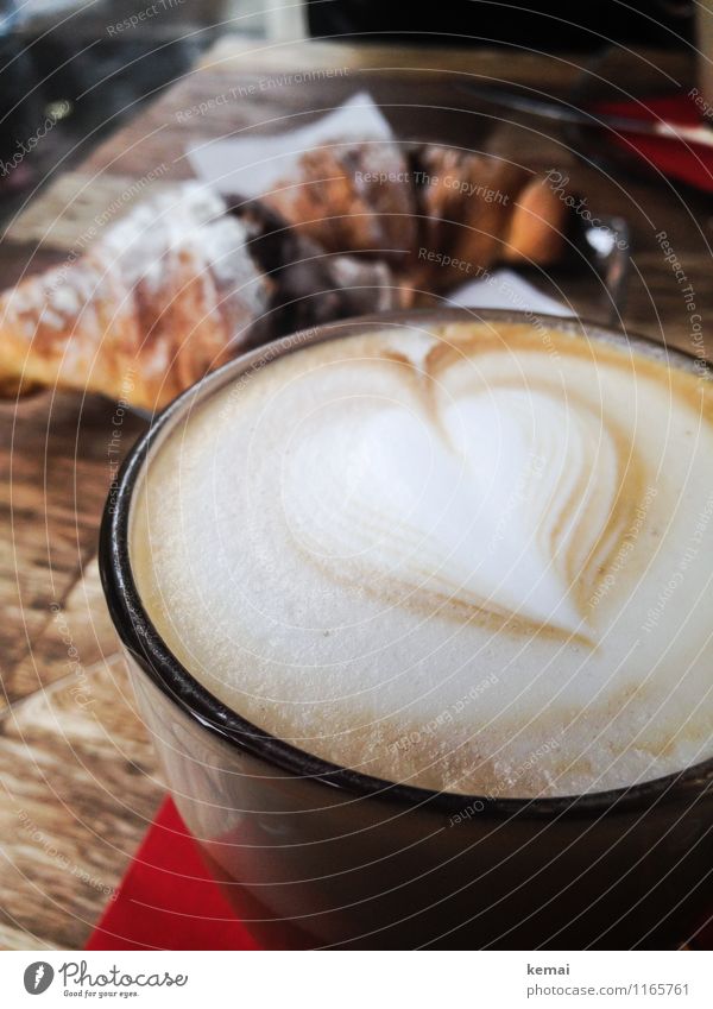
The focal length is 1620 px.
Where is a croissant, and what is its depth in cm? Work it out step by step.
Position in the image: (351, 199)
Endpoints: (276, 183), (415, 212)
Size in the image = √((415 - 276)² + (212 - 183)²) = 142 px
True size ≈ 6.3 cm
Depth = focal length · true size / size in the image = 1620 · 6.3 / 142 = 71.9 cm
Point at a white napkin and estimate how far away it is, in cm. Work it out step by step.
Position in the image: (283, 149)
Endpoints: (200, 177), (380, 113)
Size in the image = √((380 - 200)² + (177 - 113)²) = 191 px
True size ≈ 8.8 cm
Depth = focal length · true size / size in the image = 1620 · 8.8 / 191 = 74.6 cm
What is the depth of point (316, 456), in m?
0.483
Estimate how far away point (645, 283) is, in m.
0.721
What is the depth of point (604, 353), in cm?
51.9
